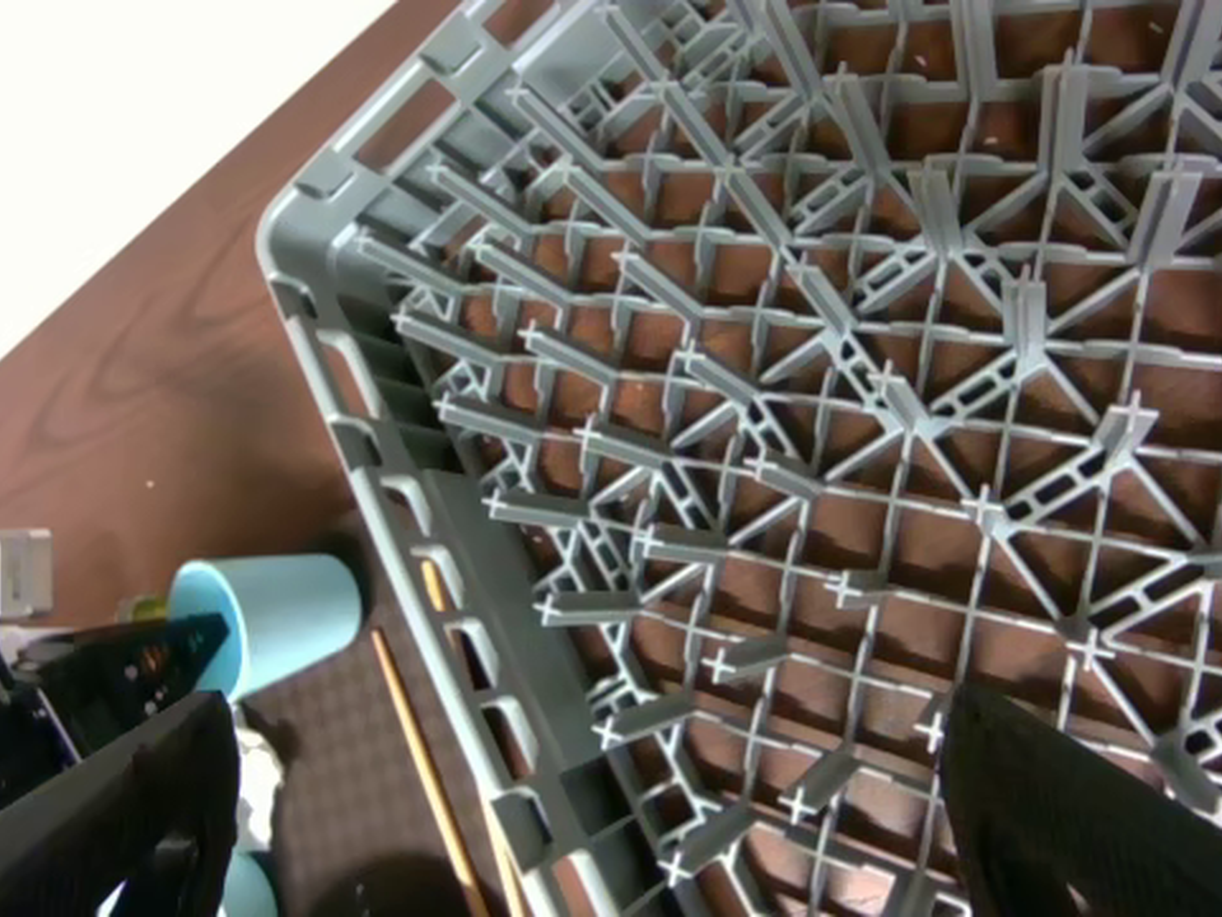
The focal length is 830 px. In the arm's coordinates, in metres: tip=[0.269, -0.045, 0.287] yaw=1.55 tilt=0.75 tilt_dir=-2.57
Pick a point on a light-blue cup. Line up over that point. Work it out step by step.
Light-blue cup: at (283, 599)
Where the gripper would land: (916, 645)
Gap right in the image ~ -0.311 m
Gap up in the image ~ 0.016 m
Image right, in the arm's axes = (cos(yaw), sin(yaw)) = (cos(1.55), sin(1.55)) = (0.021, 1.000)
Image up, in the arm's axes = (-sin(yaw), cos(yaw)) = (-1.000, 0.021)
Move = gap right * image right + gap up * image up = -0.311 * (0.021, 1.000) + 0.016 * (-1.000, 0.021) = (-0.023, -0.311) m
Goal = tip + move = (0.269, -0.045) + (-0.023, -0.311) = (0.246, -0.356) m
Distance to move = sqrt((-0.023)**2 + (-0.311)**2) = 0.312 m
Lined up to begin with (within 0.02 m)? 0.312 >= 0.02, so no
